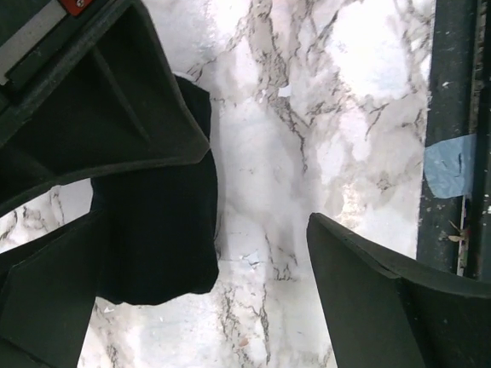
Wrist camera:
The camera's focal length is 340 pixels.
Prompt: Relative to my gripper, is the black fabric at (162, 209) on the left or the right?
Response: left

